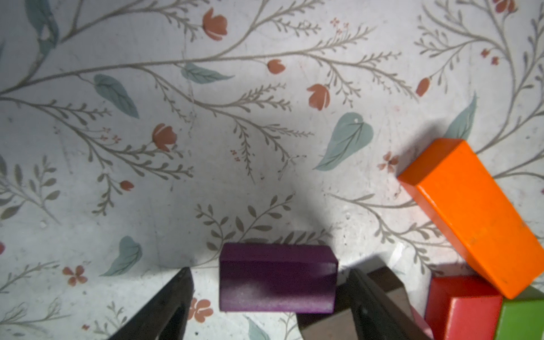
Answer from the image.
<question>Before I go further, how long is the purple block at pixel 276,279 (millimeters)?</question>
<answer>58 millimeters</answer>
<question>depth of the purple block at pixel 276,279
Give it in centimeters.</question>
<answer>9.4 centimeters</answer>
